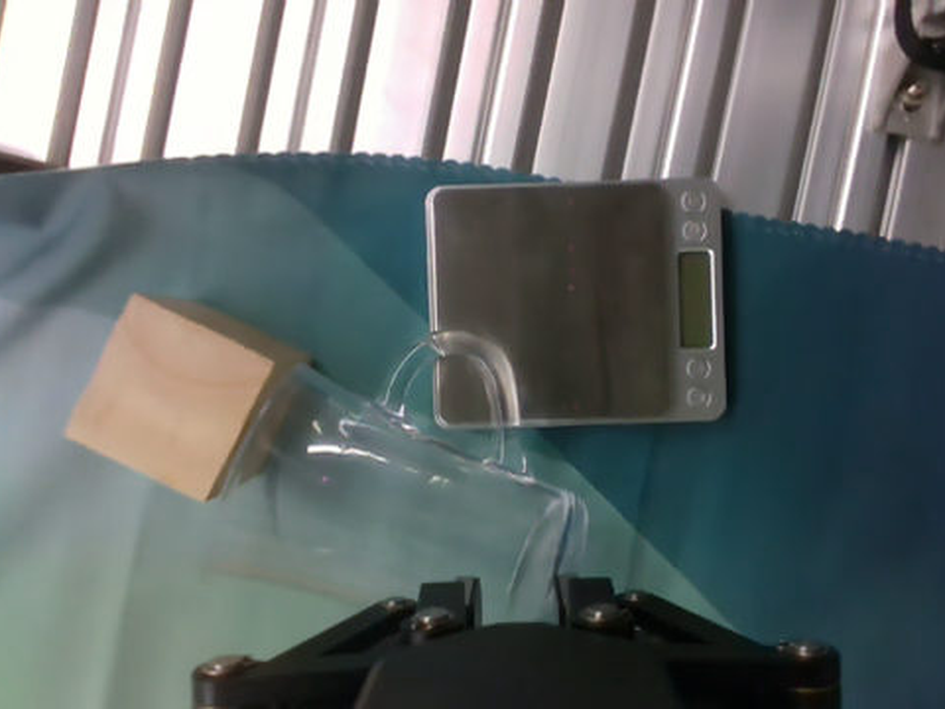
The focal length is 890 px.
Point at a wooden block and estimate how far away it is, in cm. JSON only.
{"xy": [188, 373], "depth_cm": 33.4}
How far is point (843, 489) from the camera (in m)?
0.396
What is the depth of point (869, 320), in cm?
39.6
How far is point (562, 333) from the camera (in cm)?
38.0
